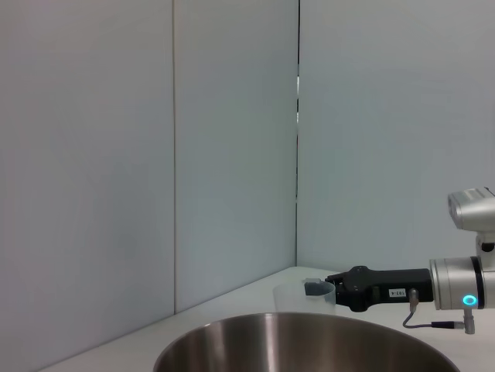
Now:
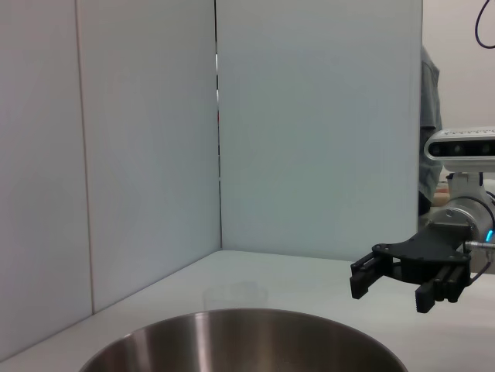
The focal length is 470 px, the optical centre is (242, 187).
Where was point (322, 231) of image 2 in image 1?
[396, 253]
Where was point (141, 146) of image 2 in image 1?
[223, 163]
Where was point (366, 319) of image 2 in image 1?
[435, 340]
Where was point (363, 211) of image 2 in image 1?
[440, 234]
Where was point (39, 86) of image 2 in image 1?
[140, 109]
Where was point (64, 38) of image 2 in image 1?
[162, 67]
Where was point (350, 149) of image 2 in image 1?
[428, 172]
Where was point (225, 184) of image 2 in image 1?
[300, 202]
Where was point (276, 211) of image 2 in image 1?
[350, 230]
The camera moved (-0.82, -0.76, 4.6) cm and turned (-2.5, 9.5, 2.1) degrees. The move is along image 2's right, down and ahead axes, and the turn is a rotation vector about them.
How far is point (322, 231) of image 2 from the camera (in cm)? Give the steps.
In image 1: (396, 253)
Lens distortion: small
Without the rotation = (396, 253) rotated by (2.5, -9.5, -2.1) degrees = (315, 226)
Disparity in x = 315 - 322 = -7 px, too small to triangulate
Depth: about 92.9 cm
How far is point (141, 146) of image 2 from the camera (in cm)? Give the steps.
In image 1: (223, 163)
Lens distortion: small
Without the rotation = (223, 163) rotated by (2.5, -9.5, -2.1) degrees = (142, 144)
Disparity in y = 144 - 146 = -2 px, too small to triangulate
Depth: about 74.6 cm
